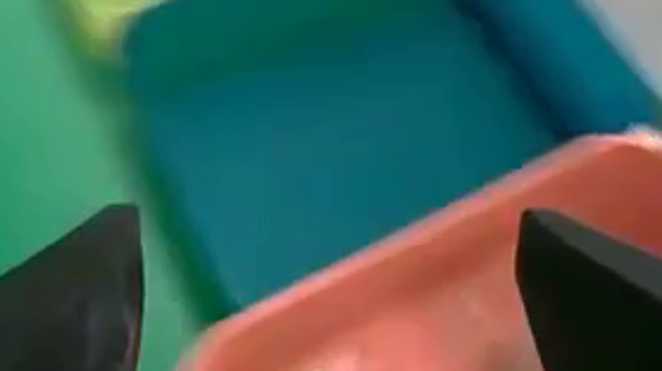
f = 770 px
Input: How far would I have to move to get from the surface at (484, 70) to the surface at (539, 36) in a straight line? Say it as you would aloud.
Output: thirty-four millimetres
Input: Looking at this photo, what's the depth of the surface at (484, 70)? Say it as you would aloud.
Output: three hundred seventy-seven millimetres
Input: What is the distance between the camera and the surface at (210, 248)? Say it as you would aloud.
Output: three hundred twenty-five millimetres
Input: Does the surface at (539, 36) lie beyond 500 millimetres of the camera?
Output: nope
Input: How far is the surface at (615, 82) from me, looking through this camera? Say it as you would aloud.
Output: three hundred twenty-one millimetres
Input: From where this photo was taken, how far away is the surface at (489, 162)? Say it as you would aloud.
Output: three hundred fifty-nine millimetres
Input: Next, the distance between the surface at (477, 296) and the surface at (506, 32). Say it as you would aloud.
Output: one hundred twenty-six millimetres
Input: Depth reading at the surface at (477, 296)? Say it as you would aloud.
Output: three hundred thirty-five millimetres
